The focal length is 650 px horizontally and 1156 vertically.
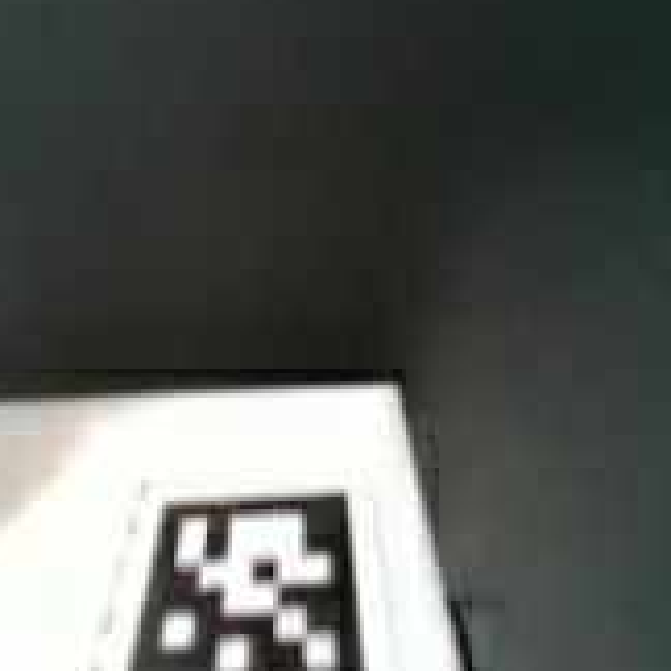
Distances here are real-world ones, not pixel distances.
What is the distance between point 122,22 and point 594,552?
0.088 metres

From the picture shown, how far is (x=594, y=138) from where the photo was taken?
9.9 cm

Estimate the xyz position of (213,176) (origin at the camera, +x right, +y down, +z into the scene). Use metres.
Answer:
(-0.018, -0.013, 0.093)

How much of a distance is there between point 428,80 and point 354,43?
11 mm

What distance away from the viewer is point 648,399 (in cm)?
10.8

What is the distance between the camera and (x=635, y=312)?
10.5 cm

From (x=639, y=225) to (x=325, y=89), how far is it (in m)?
0.050

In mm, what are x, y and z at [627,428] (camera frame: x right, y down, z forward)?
(47, 8, 108)

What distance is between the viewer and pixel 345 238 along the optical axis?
0.097 metres

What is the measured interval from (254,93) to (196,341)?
2.3cm

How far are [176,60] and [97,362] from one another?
2.8 centimetres

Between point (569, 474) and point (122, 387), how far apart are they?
71 mm

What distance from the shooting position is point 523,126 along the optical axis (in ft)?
0.319

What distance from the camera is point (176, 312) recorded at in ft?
0.316

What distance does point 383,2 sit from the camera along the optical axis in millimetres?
92

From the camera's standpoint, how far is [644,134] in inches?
3.93

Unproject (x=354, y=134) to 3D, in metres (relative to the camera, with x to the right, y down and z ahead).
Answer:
(0.003, -0.016, 0.095)

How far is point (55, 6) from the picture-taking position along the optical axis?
0.284 ft
